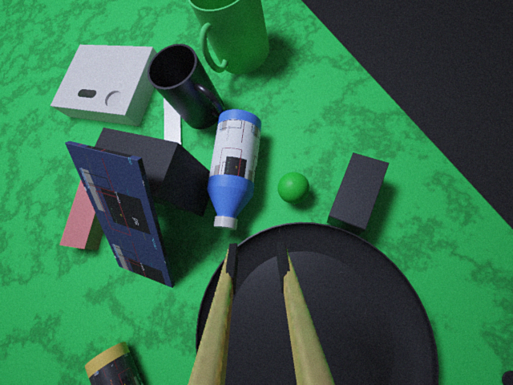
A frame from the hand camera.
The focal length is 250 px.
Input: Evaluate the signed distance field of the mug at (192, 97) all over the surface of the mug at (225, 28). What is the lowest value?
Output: 11 mm
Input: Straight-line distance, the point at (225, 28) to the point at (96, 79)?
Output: 274 mm
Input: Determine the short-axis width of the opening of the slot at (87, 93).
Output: 17 mm
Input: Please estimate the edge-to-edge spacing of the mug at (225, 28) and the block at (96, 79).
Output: 112 mm
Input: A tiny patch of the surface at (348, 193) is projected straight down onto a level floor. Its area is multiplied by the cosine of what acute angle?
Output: 0°
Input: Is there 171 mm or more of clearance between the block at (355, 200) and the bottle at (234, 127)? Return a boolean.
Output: false
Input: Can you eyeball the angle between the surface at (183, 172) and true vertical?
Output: 0°
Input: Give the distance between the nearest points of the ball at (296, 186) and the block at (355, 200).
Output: 34 mm
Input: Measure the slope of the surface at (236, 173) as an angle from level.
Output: 29°
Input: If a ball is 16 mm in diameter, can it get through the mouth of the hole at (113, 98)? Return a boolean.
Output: true
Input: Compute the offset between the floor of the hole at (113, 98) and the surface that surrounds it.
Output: 5 mm
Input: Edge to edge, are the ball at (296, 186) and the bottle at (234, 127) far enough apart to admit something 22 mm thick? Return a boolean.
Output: true
